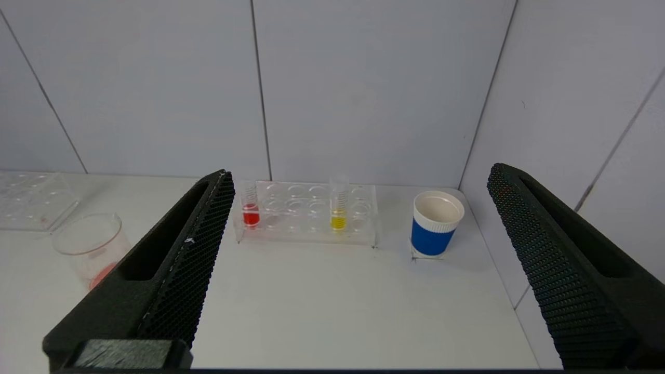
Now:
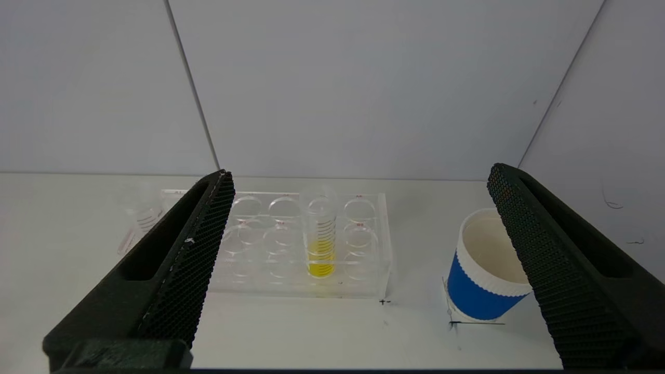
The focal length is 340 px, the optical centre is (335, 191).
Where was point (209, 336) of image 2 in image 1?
[273, 259]
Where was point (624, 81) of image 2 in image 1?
[501, 125]
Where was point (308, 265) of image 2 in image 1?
[331, 219]
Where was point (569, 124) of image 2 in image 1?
[484, 149]
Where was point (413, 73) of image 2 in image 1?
[394, 118]
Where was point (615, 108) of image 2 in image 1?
[499, 139]
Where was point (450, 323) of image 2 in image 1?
[411, 258]
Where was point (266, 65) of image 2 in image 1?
[310, 111]
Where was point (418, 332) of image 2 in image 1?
[393, 262]
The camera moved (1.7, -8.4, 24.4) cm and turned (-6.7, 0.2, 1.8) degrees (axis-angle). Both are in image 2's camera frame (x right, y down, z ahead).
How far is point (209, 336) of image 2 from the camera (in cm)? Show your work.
Same point in image 1: (273, 259)
Lens distortion: small
Without the rotation = (273, 259) rotated by (6.7, -0.2, -1.8) degrees = (274, 220)
Disparity in y = 220 - 336 = -116 px
Pixels from centre = 220 - 191 = 29 px
Depth = (focal length * move down - pixels from centre * move ahead) / disparity = (340 * (-8.4) - 29 * 24.4) / (-116) = (-2856 - 707.6) / (-116) = -3563.6 / (-116) = 30.7 cm
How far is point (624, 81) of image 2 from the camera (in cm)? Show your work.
Same point in image 1: (501, 125)
Lens distortion: small
Without the rotation = (501, 125) rotated by (6.7, -0.2, -1.8) degrees = (502, 77)
Disparity in x = 502 - 624 = -122 px
Pixels from centre = 502 - 335 = 167 px
Depth = (focal length * move right - pixels from centre * move ahead) / disparity = (340 * 1.7 - 167 * 24.4) / (-122) = (578 - 4074.8) / (-122) = -3496.8 / (-122) = 28.7 cm
